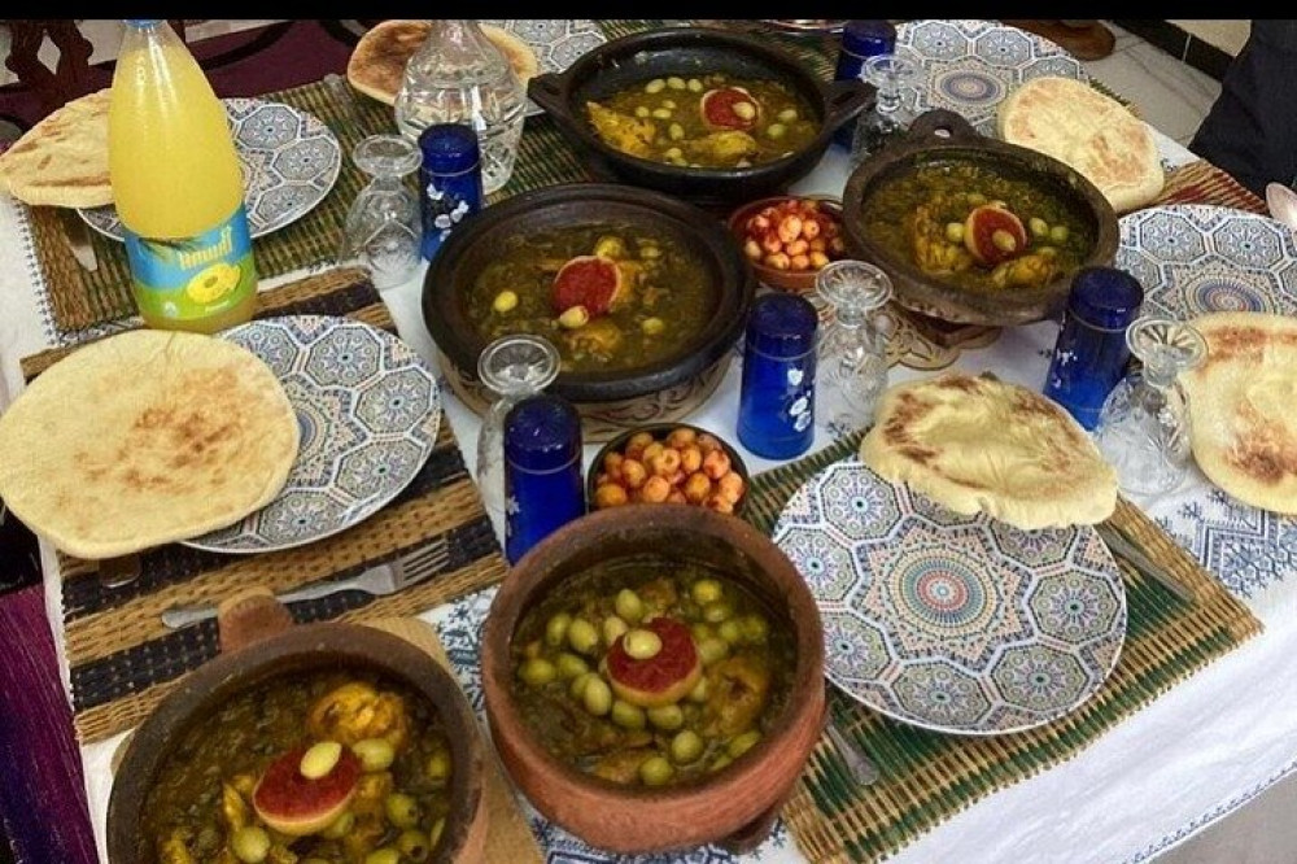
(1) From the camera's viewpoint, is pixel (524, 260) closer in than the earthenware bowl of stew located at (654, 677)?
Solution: no
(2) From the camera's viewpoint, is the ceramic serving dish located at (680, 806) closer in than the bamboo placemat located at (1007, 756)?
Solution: yes
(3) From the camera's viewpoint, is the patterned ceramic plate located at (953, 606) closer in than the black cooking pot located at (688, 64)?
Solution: yes
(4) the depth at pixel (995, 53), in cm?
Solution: 217.4
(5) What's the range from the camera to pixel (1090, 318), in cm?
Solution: 155.5
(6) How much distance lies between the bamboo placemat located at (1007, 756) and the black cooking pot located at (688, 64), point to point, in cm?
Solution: 96.5
